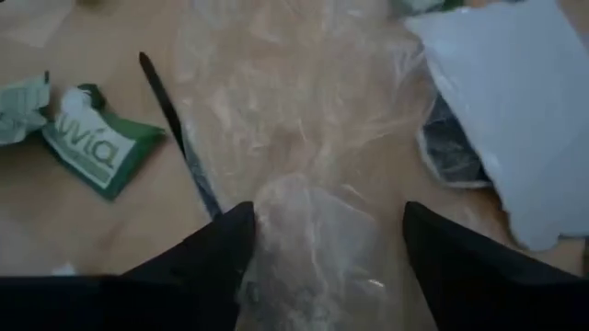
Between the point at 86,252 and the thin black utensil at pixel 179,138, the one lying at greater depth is the thin black utensil at pixel 179,138.
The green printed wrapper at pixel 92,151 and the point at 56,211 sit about 23 mm from each other.
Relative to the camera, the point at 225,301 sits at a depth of 80 mm.
